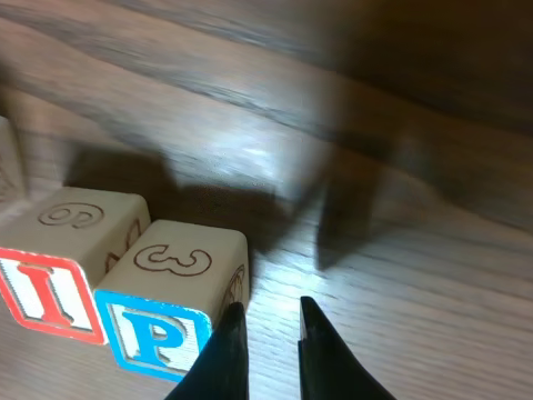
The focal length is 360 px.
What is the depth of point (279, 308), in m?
0.115
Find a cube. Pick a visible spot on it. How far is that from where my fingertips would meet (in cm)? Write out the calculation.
Where the fingertips would meet: pixel (261, 330), depth ≈ 9.5 cm
Cube: pixel (49, 257), depth ≈ 8.4 cm
Forward = object depth − fingertip depth = 8.4 − 9.5 = -1.1 cm
Right of the fingertips ≈ -5.0 cm
Down from the fingertips ≈ -2.1 cm
Straight-line distance = √(forward² + right² + down²) = √((-1.1)² + (-5.0)² + (-2.1)²) = 5.5 cm
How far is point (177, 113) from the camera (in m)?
0.090
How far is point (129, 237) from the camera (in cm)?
9.9
